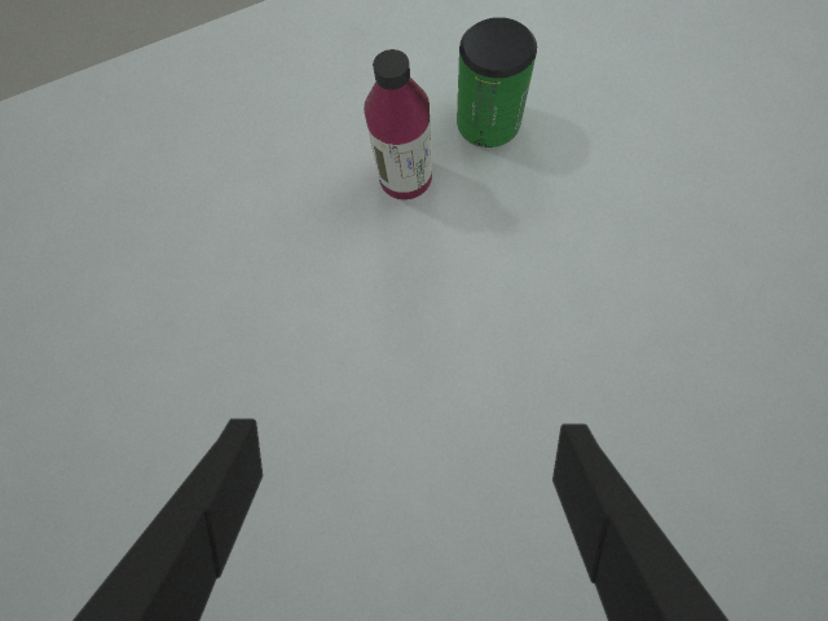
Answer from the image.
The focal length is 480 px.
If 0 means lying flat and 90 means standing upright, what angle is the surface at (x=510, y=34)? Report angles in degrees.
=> 0
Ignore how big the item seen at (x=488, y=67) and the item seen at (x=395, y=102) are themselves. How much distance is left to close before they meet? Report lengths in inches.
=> 2.0
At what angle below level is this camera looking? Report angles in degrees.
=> 71
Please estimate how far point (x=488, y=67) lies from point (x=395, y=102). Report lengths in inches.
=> 4.1
